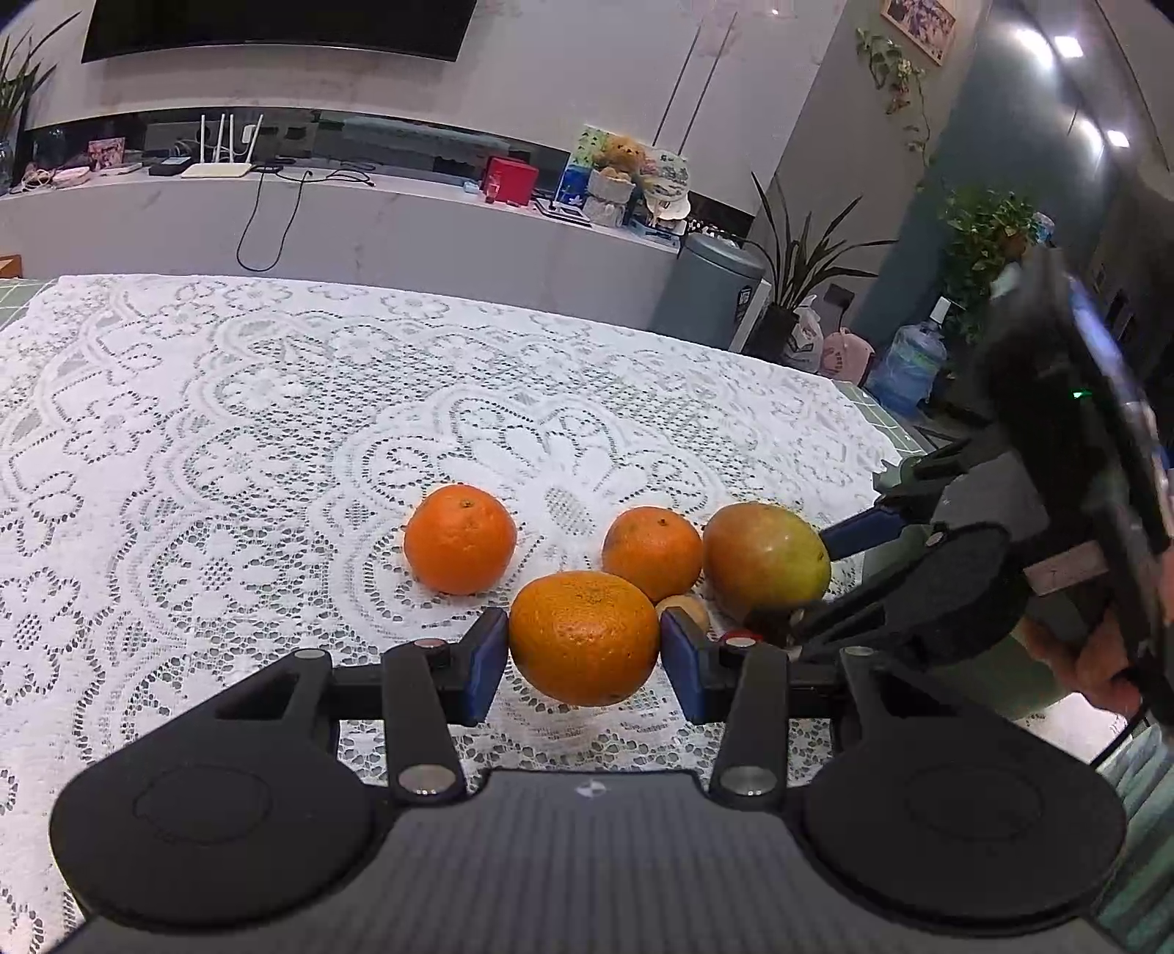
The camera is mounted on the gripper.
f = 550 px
Prompt: Could you tell me whether the small orange at x=458, y=538 would fit into a gap 7.3 centimetres wide? Yes or no?
Response: yes

Prompt: please estimate depth for the small orange at x=458, y=538
A rough figure will do. Write numbers in words.
Response: twenty-one centimetres

